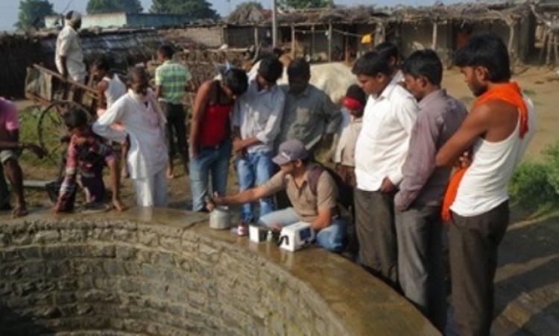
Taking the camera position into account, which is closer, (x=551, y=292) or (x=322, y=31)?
(x=551, y=292)

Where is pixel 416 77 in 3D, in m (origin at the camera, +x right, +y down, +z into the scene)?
(0.83, -0.55, 3.46)

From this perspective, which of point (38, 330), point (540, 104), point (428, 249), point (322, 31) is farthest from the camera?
point (322, 31)

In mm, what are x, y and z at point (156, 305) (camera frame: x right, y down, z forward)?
(-1070, 1200, 4977)

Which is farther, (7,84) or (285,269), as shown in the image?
(7,84)

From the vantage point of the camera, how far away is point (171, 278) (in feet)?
15.7

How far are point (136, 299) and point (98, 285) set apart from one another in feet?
1.19

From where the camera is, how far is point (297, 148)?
411 cm

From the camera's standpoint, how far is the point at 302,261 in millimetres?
3828

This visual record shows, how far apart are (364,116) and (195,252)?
5.62 feet

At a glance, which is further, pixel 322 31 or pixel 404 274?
pixel 322 31

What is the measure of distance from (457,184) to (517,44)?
19740 millimetres

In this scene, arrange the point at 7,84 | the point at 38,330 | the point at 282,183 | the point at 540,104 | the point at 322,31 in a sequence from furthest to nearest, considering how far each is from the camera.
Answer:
the point at 322,31 → the point at 7,84 → the point at 540,104 → the point at 38,330 → the point at 282,183

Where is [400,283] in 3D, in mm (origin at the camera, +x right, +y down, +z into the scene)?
(804, 764, 3783)

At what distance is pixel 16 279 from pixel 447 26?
66.1ft

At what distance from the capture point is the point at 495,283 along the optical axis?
4832 millimetres

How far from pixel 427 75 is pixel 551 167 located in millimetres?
4094

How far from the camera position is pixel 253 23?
23.7 metres

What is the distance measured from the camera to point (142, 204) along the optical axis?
513cm

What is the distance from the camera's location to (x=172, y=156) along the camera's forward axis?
870 centimetres

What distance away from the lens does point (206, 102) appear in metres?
4.90

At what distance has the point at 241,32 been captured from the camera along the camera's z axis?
2375 cm

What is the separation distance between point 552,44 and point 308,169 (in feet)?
62.9
